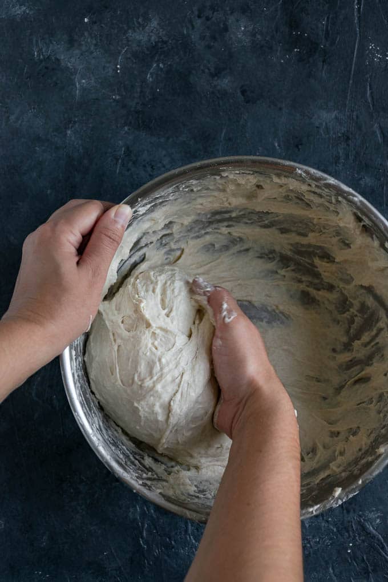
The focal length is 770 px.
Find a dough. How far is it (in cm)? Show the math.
Position in the image: (158, 367)
Opposite edges: (132, 278), (186, 463)
Size in the image = sqrt((186 - 132)^2 + (463 - 278)^2) = 193 px
Physical size: about 18.5 cm
Distance = focal length * physical size / size in the image = 770 * 18.5 / 193 = 73.8 cm
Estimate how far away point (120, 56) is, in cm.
79.2
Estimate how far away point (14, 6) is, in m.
0.79
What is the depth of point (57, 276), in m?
0.64
